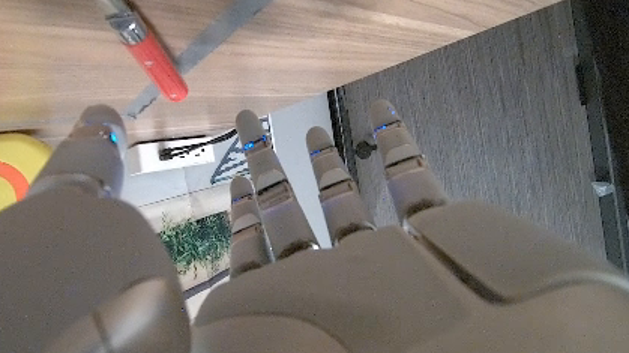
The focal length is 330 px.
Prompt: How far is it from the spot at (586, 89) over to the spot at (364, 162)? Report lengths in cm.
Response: 92.4 cm.

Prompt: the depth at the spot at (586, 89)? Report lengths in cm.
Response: 132.0 cm.

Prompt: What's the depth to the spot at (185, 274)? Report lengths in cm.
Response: 64.4 cm.

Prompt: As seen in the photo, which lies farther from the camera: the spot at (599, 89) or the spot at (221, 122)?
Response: The spot at (599, 89).

